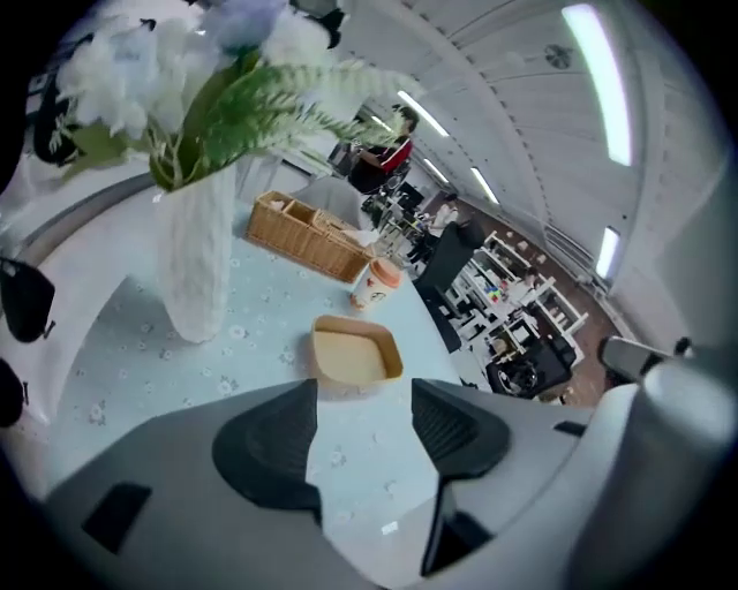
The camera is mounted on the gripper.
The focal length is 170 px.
Operator: Where along the depth axis is the container @ <355, 352>, counting from the camera? I need it in mm.
Robot: 323 mm
Operator: Which is at a greater distance from the camera, the surface at <524, 372> or the surface at <260, 288>?
Robot: the surface at <524, 372>
Operator: Which one is more distant from the lens: the surface at <482, 214> or the surface at <434, 186>?
Robot: the surface at <434, 186>
Operator: Is the surface at <492, 152> in front of the surface at <213, 236>, as seen from the camera?
Robot: no
Operator: please estimate depth for the surface at <273, 307>
I need it in mm.
Robot: 281 mm
Operator: Using depth, how far is the surface at <434, 186> from the container @ <355, 352>? I need it in mm.
Robot: 7096 mm
